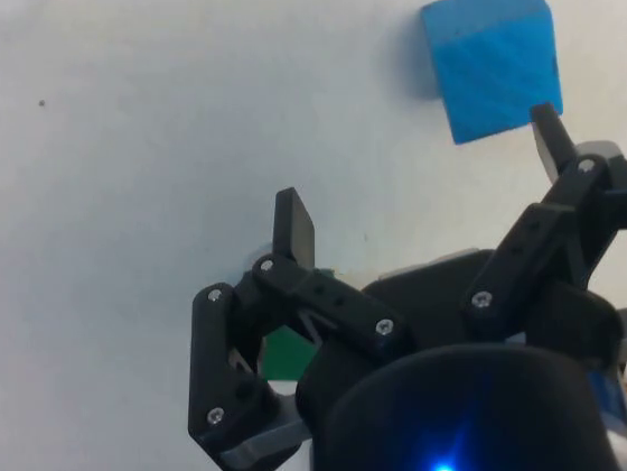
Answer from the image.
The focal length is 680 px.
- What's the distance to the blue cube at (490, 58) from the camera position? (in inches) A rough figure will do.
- 11 in
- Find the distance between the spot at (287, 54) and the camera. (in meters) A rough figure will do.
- 0.34 m
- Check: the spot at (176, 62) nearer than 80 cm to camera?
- yes
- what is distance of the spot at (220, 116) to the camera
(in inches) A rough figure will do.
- 14 in
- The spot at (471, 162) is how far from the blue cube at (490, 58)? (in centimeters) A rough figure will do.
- 10 cm
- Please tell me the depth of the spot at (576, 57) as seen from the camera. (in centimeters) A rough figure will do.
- 34 cm
